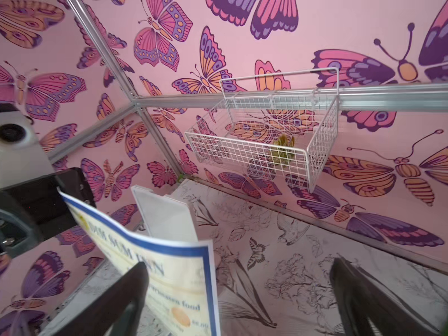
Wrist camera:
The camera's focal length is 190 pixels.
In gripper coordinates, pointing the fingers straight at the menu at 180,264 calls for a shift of 4.1 cm left and 2.4 cm down.
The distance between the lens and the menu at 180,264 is 12.7 cm.
